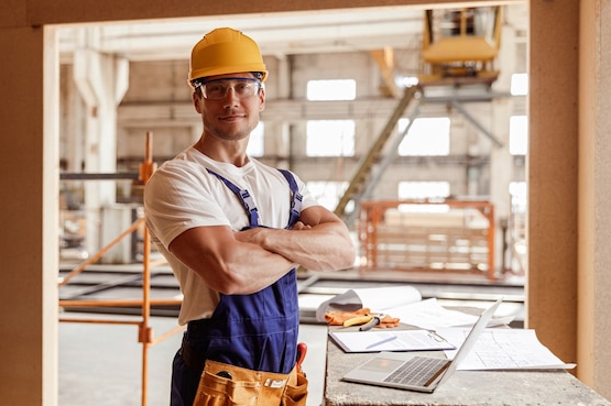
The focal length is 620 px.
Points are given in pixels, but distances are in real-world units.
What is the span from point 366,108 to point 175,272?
2002 centimetres

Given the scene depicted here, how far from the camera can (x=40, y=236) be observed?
408cm

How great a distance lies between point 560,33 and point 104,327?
738 centimetres

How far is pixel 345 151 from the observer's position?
22.8m

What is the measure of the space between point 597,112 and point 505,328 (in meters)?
1.25

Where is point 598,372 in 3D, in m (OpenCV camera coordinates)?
(1.47, 0.85, 3.15)

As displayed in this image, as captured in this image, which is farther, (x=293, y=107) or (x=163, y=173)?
(x=293, y=107)

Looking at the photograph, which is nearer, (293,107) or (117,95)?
(117,95)

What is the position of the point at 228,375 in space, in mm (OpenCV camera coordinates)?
(-266, 596, 2135)

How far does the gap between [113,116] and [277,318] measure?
49.9ft

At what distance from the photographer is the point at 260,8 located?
374 centimetres

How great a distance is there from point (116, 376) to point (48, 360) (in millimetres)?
2550

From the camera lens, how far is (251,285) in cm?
212

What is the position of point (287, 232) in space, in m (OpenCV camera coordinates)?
(-0.06, 0.11, 2.27)

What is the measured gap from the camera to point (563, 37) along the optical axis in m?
3.44

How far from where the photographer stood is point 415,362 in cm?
208

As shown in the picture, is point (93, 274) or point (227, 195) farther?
point (93, 274)

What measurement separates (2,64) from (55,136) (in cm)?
59

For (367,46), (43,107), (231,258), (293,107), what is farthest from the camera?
(293,107)

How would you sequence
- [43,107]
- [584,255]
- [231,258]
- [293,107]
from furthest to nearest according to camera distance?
1. [293,107]
2. [43,107]
3. [584,255]
4. [231,258]

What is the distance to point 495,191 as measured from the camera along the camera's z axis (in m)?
14.6

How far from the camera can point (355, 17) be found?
45.5 feet

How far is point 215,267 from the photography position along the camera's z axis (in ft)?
6.77
